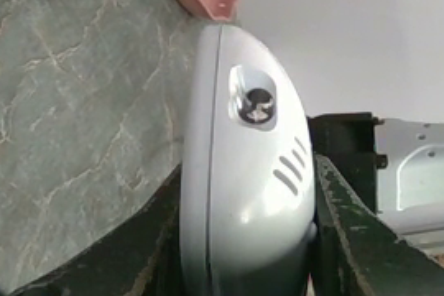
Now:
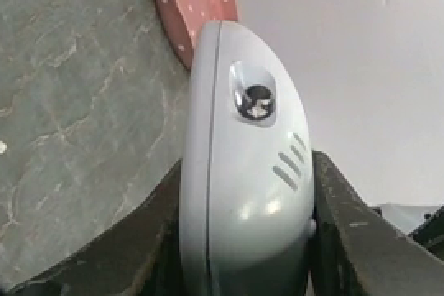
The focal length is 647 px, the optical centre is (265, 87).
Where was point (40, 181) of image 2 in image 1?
[33, 103]
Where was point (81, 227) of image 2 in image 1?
[76, 151]
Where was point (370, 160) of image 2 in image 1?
[372, 100]
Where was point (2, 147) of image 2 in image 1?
out of view
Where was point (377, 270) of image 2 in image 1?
on the gripper
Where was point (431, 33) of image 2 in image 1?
out of view
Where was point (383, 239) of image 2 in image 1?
on the gripper
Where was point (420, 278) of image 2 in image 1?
on the gripper
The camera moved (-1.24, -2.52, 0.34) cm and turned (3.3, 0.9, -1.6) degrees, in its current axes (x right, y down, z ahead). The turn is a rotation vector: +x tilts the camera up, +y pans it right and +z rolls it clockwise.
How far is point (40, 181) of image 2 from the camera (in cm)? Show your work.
Same point in image 1: (33, 103)
Lens distortion: small
Corrected for the turn = (33, 103) rotated by (-3.3, -0.9, 1.6) degrees = (20, 134)
Disparity in y = 134 - 181 = -47 px
Pixels from centre = 134 - 87 = 47 px
Depth = (focal length * move down - pixels from centre * move ahead) / disparity = (647 * (-2.52) - 47 * 0.34) / (-47) = (-1630.44 - 15.98) / (-47) = -1646.42 / (-47) = 35.0 cm
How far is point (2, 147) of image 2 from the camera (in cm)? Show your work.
Same point in image 1: out of view, so can't triangulate
Depth ~ 32.0 cm
